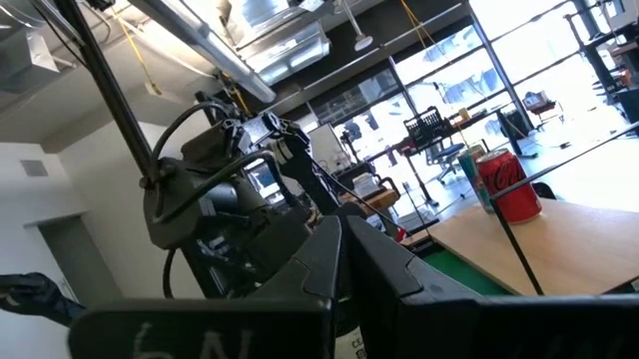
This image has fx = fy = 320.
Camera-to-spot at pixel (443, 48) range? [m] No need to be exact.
Estimated at 4.2 m.

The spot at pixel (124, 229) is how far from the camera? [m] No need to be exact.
Approximately 3.3 m.

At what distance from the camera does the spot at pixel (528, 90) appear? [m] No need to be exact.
I'd estimate 4.0 m.

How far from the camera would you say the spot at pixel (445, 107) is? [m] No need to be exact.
It's roughly 4.2 m from the lens.

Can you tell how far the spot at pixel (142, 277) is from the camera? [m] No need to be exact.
About 3.3 m from the camera.

